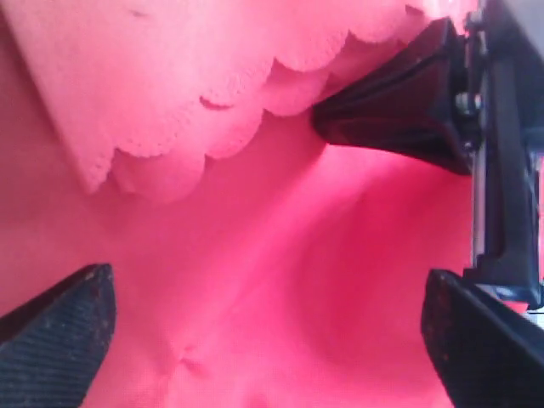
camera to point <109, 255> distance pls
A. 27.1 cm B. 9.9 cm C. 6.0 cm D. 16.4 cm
D. 16.4 cm

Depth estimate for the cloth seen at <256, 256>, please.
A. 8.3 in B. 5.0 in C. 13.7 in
A. 8.3 in

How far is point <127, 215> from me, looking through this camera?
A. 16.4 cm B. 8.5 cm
A. 16.4 cm

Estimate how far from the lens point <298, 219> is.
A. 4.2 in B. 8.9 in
B. 8.9 in

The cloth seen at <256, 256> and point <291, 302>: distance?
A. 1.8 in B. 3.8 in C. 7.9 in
A. 1.8 in

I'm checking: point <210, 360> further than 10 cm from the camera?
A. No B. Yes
B. Yes

